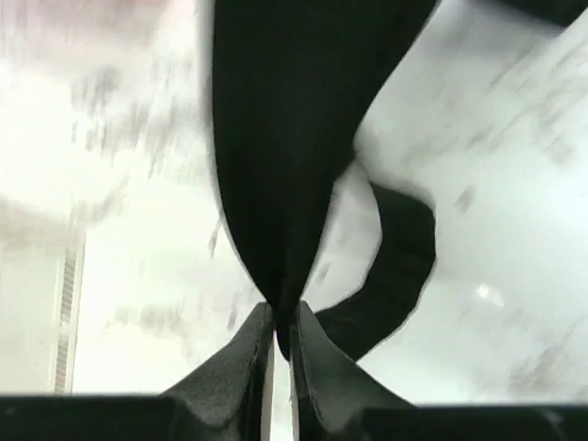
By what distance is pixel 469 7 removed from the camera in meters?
0.278

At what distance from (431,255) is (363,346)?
0.074 m

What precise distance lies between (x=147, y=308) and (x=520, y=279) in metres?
0.286

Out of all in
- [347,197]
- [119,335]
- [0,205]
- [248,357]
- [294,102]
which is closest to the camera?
[248,357]

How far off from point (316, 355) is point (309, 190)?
71mm

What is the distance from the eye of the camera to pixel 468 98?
281 mm

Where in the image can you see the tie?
(277, 125)

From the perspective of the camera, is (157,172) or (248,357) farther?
(157,172)

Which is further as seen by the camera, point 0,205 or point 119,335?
point 0,205

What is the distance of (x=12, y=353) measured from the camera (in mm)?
385

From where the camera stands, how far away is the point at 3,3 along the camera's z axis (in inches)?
17.88

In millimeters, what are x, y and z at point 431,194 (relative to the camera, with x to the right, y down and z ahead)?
(83, -16, 293)

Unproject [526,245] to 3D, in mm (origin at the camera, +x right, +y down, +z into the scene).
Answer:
(131, 14, 272)

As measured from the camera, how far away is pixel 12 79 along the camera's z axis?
456 millimetres

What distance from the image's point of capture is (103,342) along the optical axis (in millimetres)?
427

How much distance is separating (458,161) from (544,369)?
13.0cm

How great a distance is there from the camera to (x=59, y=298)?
414 mm

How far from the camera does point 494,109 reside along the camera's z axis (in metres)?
0.276
